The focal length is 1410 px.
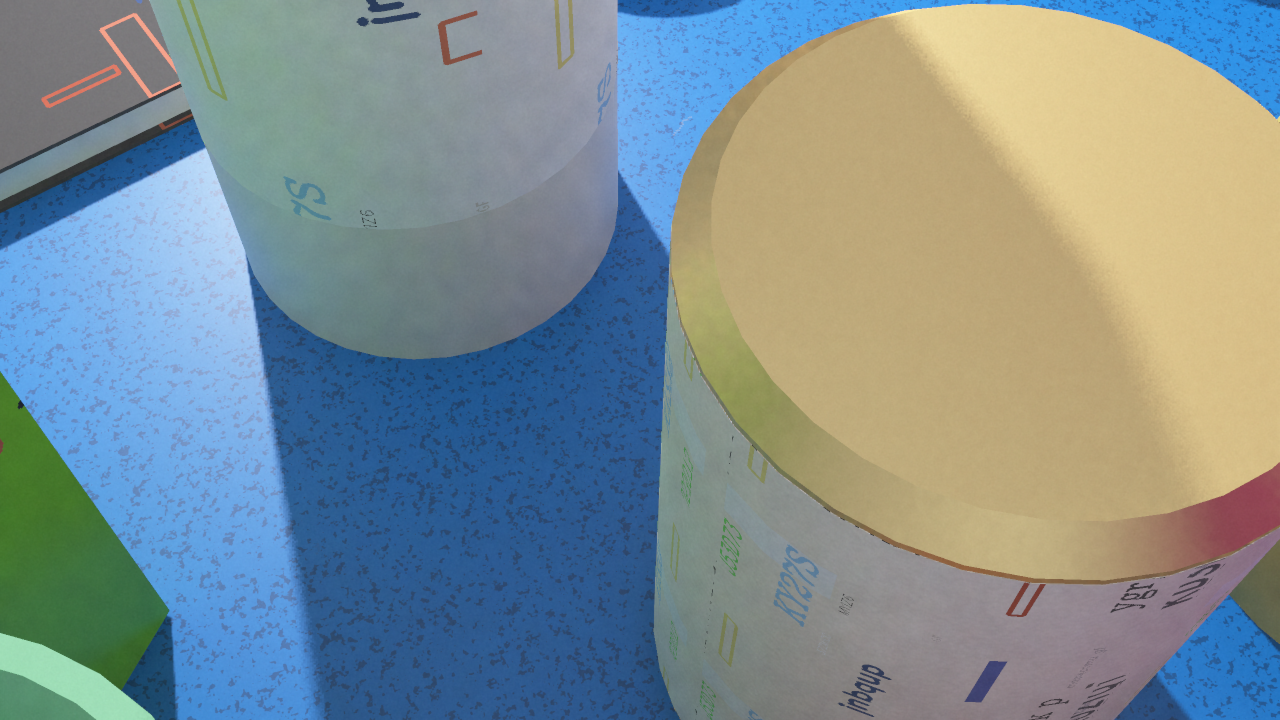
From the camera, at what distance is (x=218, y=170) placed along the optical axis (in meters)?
0.245

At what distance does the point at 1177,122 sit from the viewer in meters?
0.153

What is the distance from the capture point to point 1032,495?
129 millimetres

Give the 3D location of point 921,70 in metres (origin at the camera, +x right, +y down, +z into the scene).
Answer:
(0.031, -0.032, 0.157)

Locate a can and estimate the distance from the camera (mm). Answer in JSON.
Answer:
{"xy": [965, 373], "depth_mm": 136}

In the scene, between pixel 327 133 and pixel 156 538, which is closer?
pixel 327 133

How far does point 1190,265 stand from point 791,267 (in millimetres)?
40

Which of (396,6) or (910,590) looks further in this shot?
(396,6)

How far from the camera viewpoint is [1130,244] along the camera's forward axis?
14.4 cm

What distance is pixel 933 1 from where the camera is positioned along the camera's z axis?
319 millimetres

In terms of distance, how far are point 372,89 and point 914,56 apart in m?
0.084

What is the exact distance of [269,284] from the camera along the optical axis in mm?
266

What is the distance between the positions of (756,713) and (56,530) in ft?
0.328

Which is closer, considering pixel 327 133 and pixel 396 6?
pixel 396 6

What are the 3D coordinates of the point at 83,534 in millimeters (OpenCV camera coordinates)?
(-80, 25, 204)

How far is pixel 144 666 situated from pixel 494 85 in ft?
0.367

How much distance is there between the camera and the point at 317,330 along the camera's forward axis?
0.267 meters

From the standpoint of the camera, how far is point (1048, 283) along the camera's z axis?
0.142m
